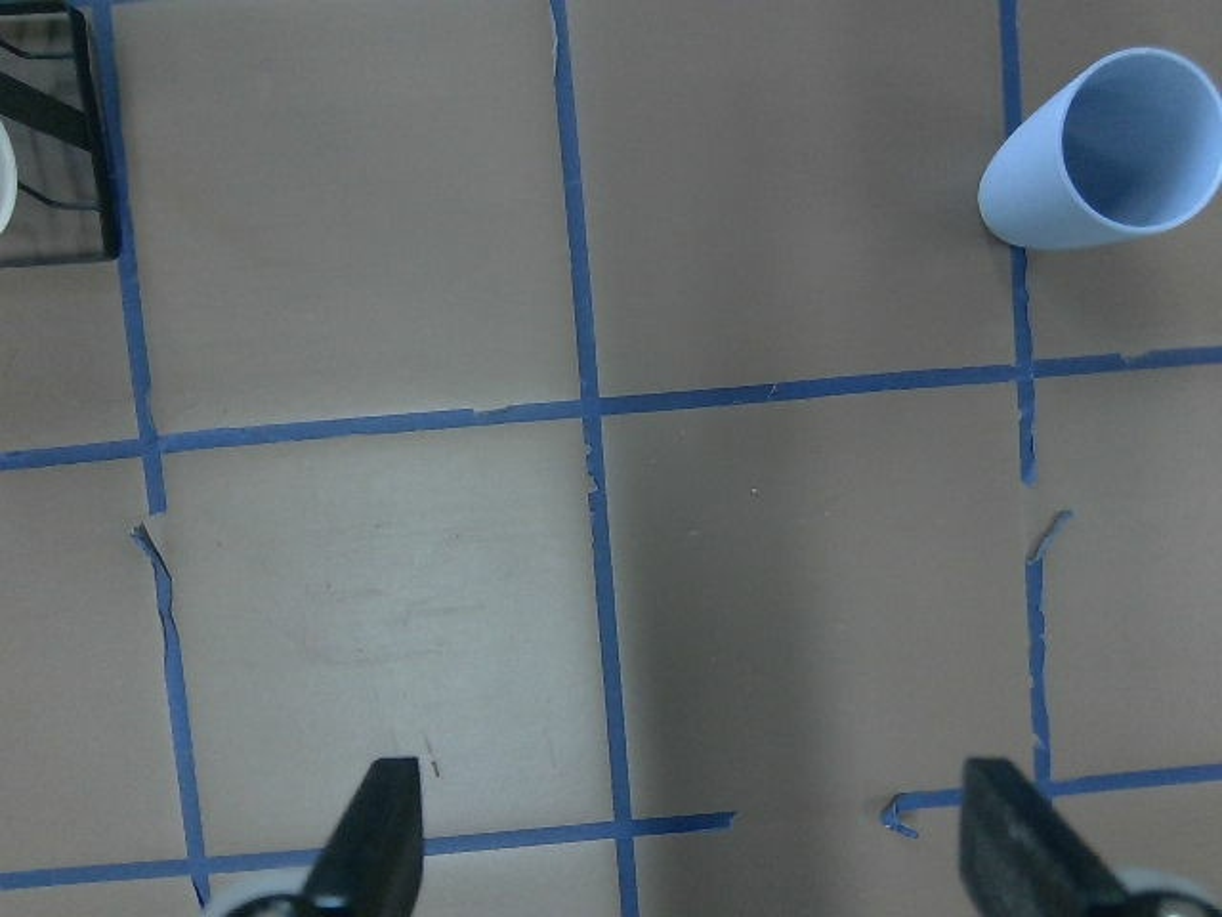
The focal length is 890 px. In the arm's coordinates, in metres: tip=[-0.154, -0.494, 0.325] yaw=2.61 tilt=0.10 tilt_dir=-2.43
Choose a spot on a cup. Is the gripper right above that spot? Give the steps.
Cup: at (1117, 157)
Going straight down, the gripper lands at: (625, 553)
Gap right in the image ≈ 0.250 m
Gap up in the image ≈ 0.199 m
Image right, in the arm's axes = (cos(yaw), sin(yaw)) = (cos(2.61), sin(2.61)) = (-0.862, 0.507)
Image up, in the arm's axes = (-sin(yaw), cos(yaw)) = (-0.507, -0.862)
Move = gap right · image right + gap up · image up = 0.250 · (-0.862, 0.507) + 0.199 · (-0.507, -0.862) = (-0.316, -0.045) m
New position = tip + move = (-0.154, -0.494) + (-0.316, -0.045) = (-0.470, -0.539) m
Length of the move = √((-0.316)² + (-0.045)²) = 0.319 m
Lined up (within 0.02 m)? 0.319 ≥ 0.02, so no
